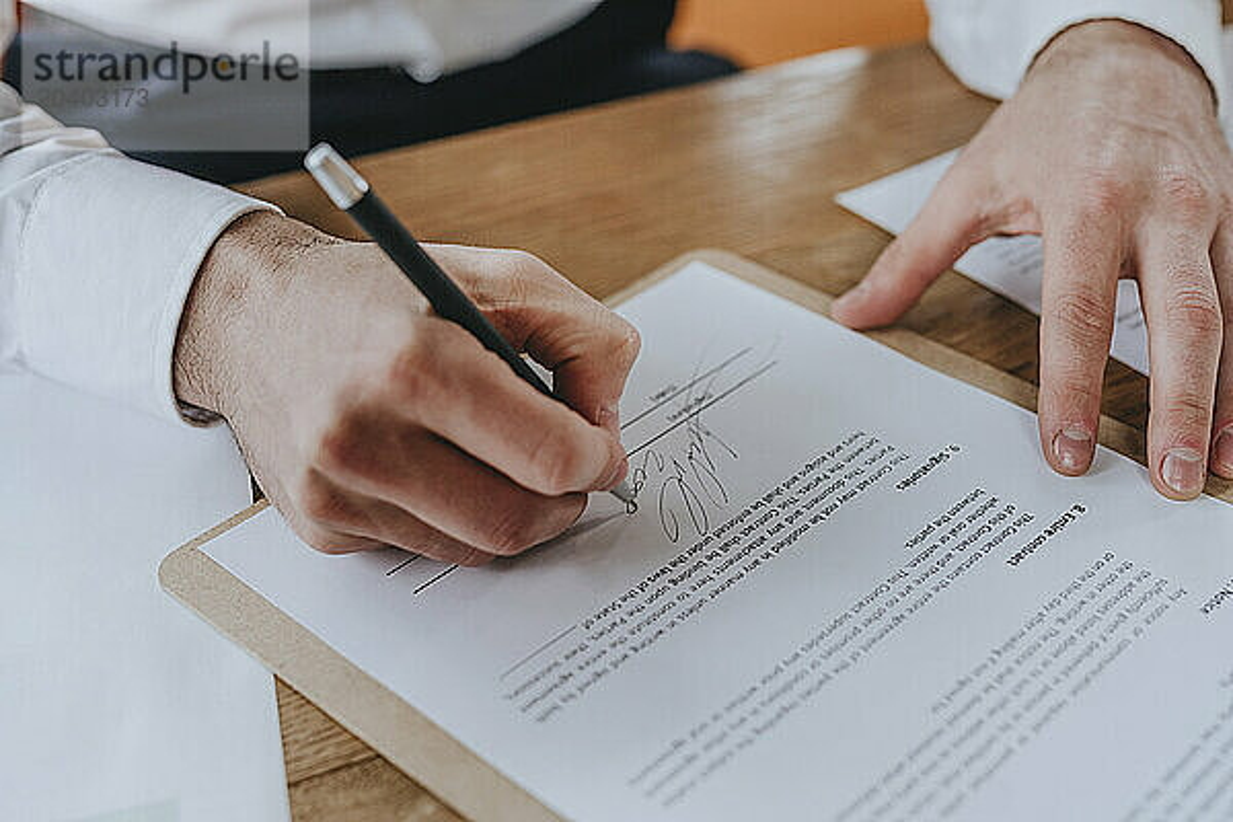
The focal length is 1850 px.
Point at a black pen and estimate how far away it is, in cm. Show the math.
Location: (420, 266)
Edge pixels: (313, 151), (633, 496)
Size in the image = √((633 − 313)² + (496 − 151)²) = 471 px
Actual size ≈ 13.3 cm
Depth = focal length × actual size ÷ size in the image = 1850 × 13.3 ÷ 471 = 52.2 cm
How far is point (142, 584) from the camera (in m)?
0.583
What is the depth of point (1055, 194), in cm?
67.5
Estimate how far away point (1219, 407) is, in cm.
62.7
